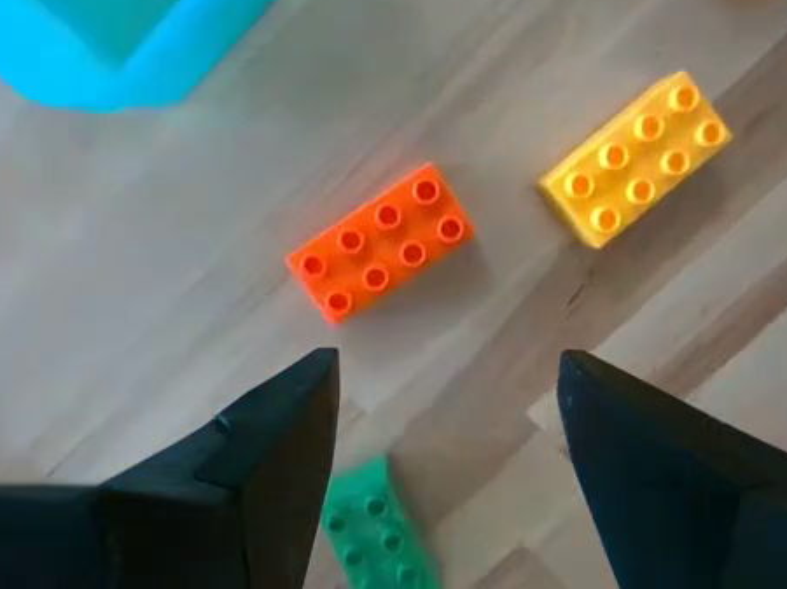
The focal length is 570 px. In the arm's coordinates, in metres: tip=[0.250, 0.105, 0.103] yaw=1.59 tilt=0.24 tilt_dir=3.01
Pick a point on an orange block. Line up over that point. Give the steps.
Orange block: pixel (380, 245)
Spot straight below the gripper: (423, 294)
Gap right in the picture ≈ -0.017 m
Gap up in the picture ≈ 0.021 m
Picture right, in the arm's axes = (cos(yaw), sin(yaw)) = (cos(1.59), sin(1.59)) = (-0.019, 1.000)
Picture up, in the arm's axes = (-sin(yaw), cos(yaw)) = (-1.000, -0.019)
Move = gap right · picture right + gap up · picture up = -0.017 · (-0.019, 1.000) + 0.021 · (-1.000, -0.019) = (-0.021, -0.017) m
Target = tip + move = (0.250, 0.105) + (-0.021, -0.017) = (0.229, 0.088) m
Length of the move = √((-0.021)² + (-0.017)²) = 0.027 m
Lined up already (within 0.02 m)? 0.027 ≥ 0.02, so no
